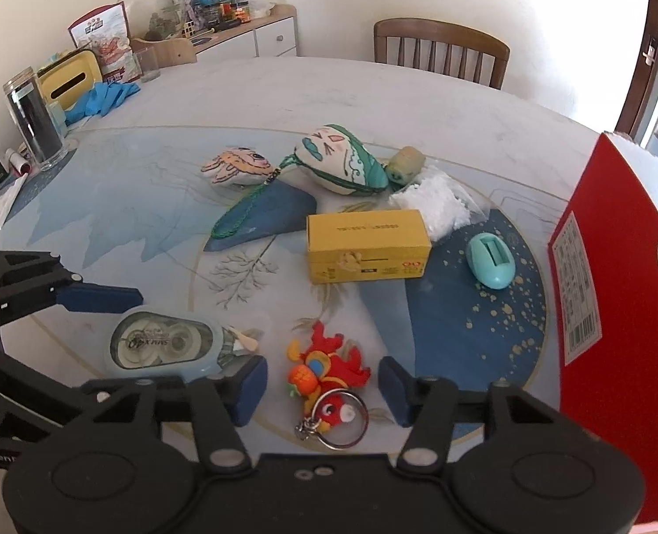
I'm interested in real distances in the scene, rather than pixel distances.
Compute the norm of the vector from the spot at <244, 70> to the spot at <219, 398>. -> 0.604 metres
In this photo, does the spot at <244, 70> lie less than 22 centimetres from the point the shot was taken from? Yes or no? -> no
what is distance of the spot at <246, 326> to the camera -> 0.186 metres
